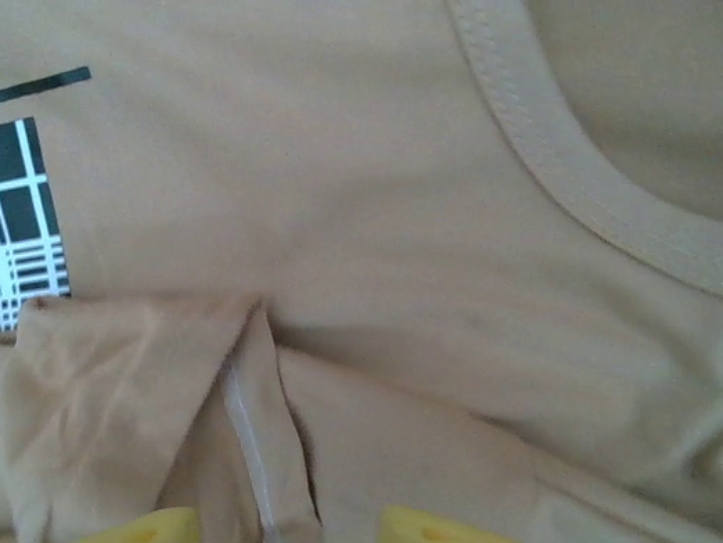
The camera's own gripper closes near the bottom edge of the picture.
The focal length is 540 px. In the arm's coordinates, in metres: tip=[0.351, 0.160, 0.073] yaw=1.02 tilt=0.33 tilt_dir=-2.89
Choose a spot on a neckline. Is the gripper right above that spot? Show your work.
Neckline: at (677, 241)
Spot straight below the gripper: (334, 419)
Offset right in the image ~ 0.074 m
Offset up in the image ~ 0.048 m
Image right, in the arm's axes = (cos(yaw), sin(yaw)) = (cos(1.02), sin(1.02)) = (0.523, 0.852)
Image up, in the arm's axes = (-sin(yaw), cos(yaw)) = (-0.852, 0.523)
Move = offset right * image right + offset up * image up = 0.074 * (0.523, 0.852) + 0.048 * (-0.852, 0.523) = (-0.002, 0.088) m
Target = tip + move = (0.351, 0.160) + (-0.002, 0.088) = (0.349, 0.248) m
Distance to move = sqrt((-0.002)**2 + 0.088**2) = 0.088 m
Lined up (within 0.02 m)? 0.088 >= 0.02, so no
